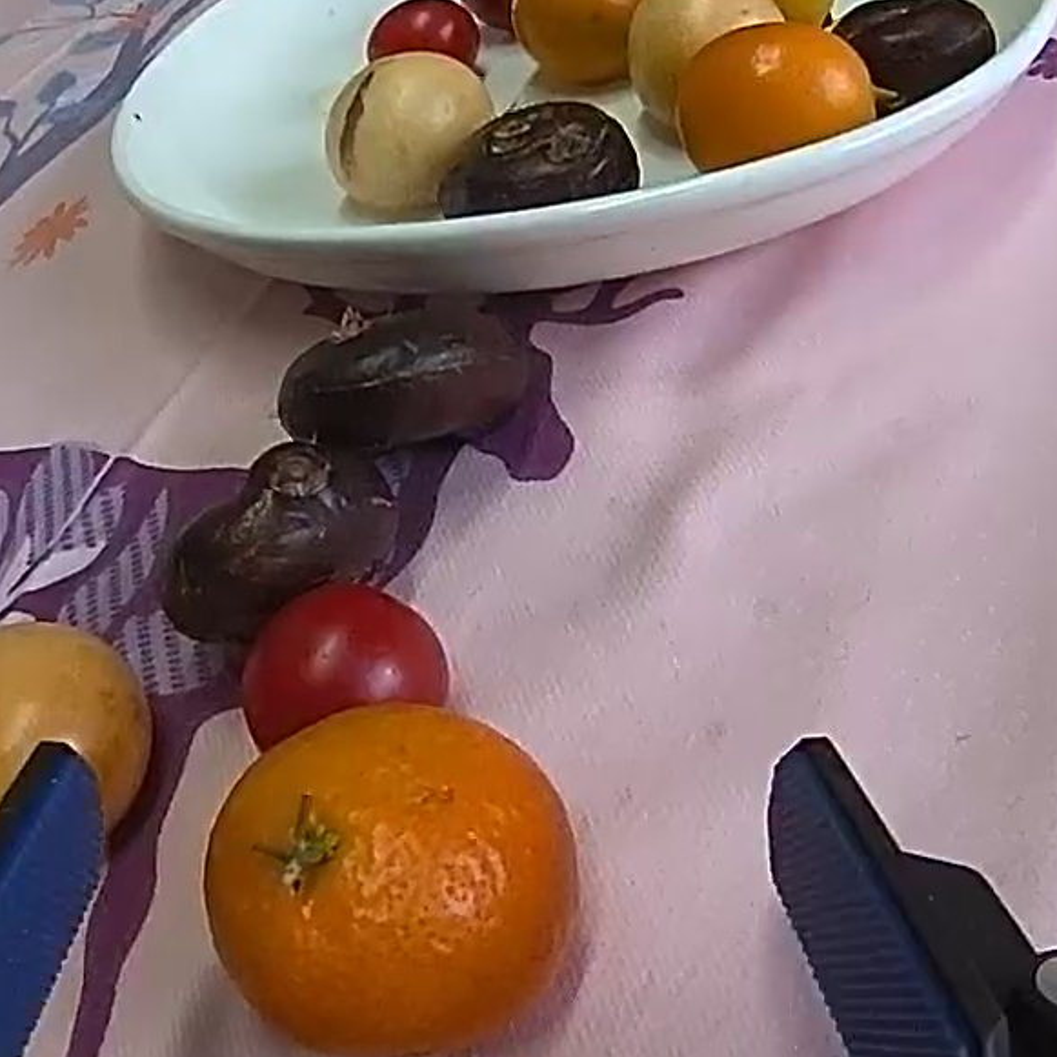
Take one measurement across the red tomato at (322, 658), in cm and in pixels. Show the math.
Actual size ~ 2.8 cm
Edge pixels: (243, 678), (434, 632)
Size in pixels = sqrt((434 - 243)**2 + (678 - 632)**2) = 196 px
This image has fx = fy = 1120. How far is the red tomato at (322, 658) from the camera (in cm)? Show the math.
Depth = focal length * actual size / size in pixels = 1120 * 2.8 / 196 = 16.0 cm
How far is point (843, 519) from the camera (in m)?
0.17
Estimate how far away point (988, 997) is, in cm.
7.1
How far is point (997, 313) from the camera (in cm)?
19.5
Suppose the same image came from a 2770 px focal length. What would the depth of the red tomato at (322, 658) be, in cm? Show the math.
Depth = focal length * actual size / size in pixels = 2770 * 2.8 / 196 = 39.6 cm
